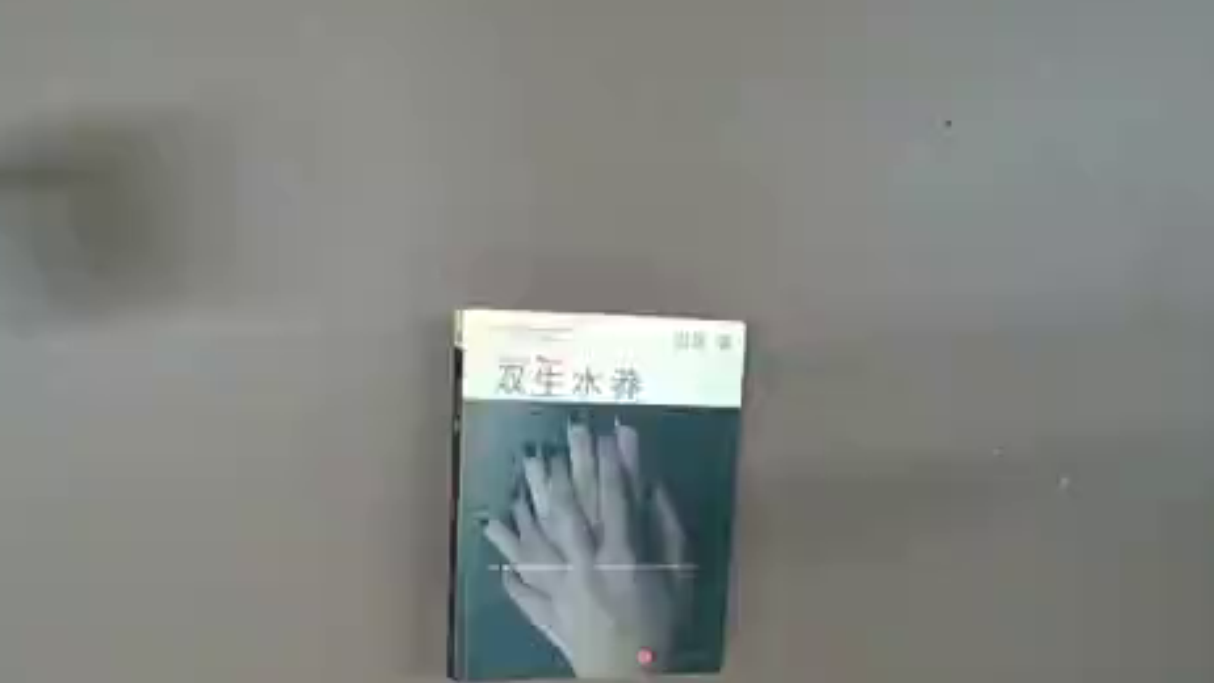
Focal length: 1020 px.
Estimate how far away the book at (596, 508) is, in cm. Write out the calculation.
Real size ≈ 20.8 cm
Opposite edges: (593, 676), (600, 316)
Apparent size = √((600 − 593)² + (676 − 316)²) = 360 px
Distance from the camera = focal length × real size / apparent size = 1020 × 20.8 / 360 = 58.9 cm
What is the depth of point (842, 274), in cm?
59.2
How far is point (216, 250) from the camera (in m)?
0.590
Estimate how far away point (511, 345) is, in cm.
56.8
